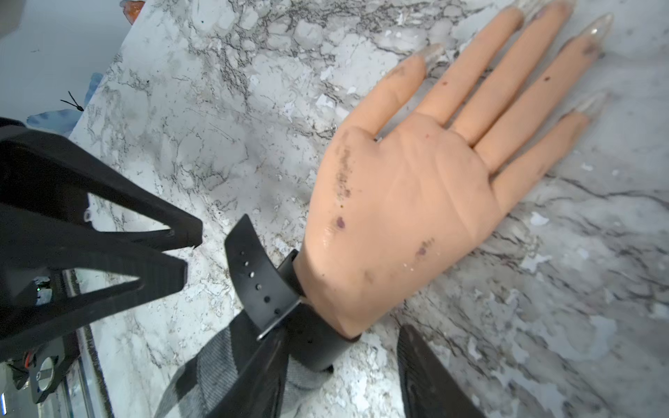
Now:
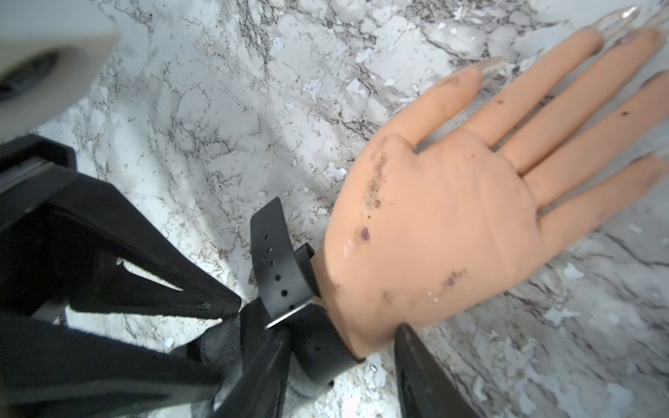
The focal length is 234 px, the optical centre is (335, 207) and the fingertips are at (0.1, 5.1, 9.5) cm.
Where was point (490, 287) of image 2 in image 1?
[457, 250]
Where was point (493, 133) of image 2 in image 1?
[443, 111]
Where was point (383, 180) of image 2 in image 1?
[349, 171]
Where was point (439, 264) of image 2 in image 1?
[410, 237]
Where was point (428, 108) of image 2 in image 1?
[381, 99]
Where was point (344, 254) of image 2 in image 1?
[324, 244]
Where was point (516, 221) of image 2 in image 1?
[471, 187]
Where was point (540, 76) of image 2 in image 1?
[476, 54]
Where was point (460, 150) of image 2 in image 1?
[415, 132]
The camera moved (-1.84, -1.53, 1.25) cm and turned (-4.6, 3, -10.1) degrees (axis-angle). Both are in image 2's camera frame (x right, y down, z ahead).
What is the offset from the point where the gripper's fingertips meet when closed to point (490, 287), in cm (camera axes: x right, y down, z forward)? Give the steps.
Same point in image 1: (457, 250)
Lens distortion: small
Without the rotation = (457, 250) rotated by (4.6, -3, 10.1) degrees = (433, 249)
Shift in x = 433 − 490 = -57 px
Pixels from centre = 433 − 335 = 98 px
Depth = (focal length × move right − pixels from centre × move ahead) / shift = (234 × (-1.84) − 98 × 1.25) / (-57) = (-430.56 − 122.5) / (-57) = -553.06 / (-57) = 9.7 cm
Right of the camera ≈ 6.4 cm
Down from the camera ≈ 3.1 cm
Offset = (right, down, depth) − fingertips = (6.4, 3.1, 9.7) − (0.1, 5.1, 9.5) = (6.3, -2.0, 0.2) cm
Between the fingers? no
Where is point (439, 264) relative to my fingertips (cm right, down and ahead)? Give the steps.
Same point in image 1: (410, 237)
Lens distortion: small
Without the rotation = (410, 237) rotated by (4.6, -3, 10.1) degrees = (392, 229)
Shift in x = 392 − 439 = -47 px
Pixels from centre = 392 − 335 = 57 px
Depth = (focal length × move right − pixels from centre × move ahead) / shift = (234 × (-1.84) − 57 × 1.25) / (-47) = (-430.56 − 71.25) / (-47) = -501.81 / (-47) = 10.7 cm
Right of the camera ≈ 4.7 cm
Down from the camera ≈ 2.4 cm
Offset = (right, down, depth) − fingertips = (4.7, 2.4, 10.7) − (0.1, 5.1, 9.5) = (4.6, -2.7, 1.2) cm
Between the fingers? no
